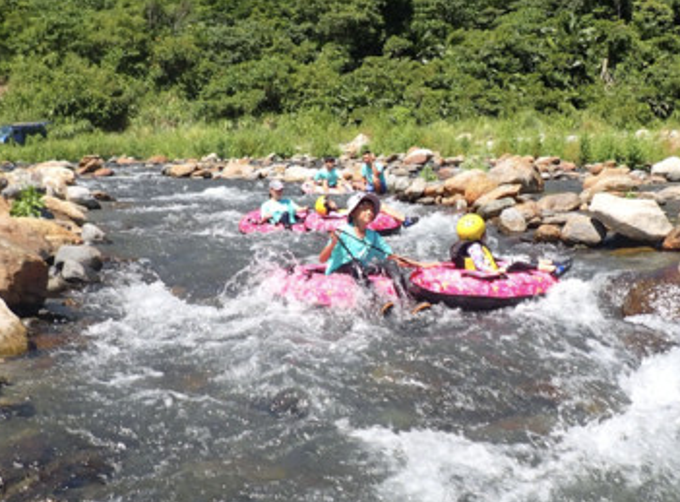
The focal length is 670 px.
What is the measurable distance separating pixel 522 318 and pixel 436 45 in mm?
30119

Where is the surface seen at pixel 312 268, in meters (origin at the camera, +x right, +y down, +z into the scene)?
(-0.30, 0.21, 8.04)

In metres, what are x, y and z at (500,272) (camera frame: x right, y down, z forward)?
(1.89, 0.25, 7.62)

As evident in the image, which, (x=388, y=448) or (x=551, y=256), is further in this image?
(x=551, y=256)

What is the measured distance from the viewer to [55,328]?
23.8 feet

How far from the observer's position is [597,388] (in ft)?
17.5

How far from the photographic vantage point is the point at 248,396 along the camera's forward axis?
5665 mm

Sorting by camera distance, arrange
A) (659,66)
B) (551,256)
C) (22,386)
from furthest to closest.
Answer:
1. (659,66)
2. (551,256)
3. (22,386)

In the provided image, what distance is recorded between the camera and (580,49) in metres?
29.1

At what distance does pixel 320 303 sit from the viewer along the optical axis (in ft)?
24.9

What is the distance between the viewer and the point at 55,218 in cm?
1246

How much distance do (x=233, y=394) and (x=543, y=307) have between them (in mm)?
3692

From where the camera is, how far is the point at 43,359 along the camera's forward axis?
6.38 m

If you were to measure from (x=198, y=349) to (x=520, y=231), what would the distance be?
22.0ft

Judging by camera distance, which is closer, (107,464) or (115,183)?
(107,464)

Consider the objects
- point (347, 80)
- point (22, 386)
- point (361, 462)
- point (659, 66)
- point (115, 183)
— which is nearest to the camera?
point (361, 462)

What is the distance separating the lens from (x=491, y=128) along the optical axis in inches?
899

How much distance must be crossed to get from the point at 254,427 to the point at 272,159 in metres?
19.3

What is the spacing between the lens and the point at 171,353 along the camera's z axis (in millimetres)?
6660

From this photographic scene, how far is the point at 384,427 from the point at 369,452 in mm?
381

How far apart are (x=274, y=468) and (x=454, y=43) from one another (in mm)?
33316

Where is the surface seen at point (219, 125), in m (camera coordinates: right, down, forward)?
(-5.18, -5.55, 30.78)
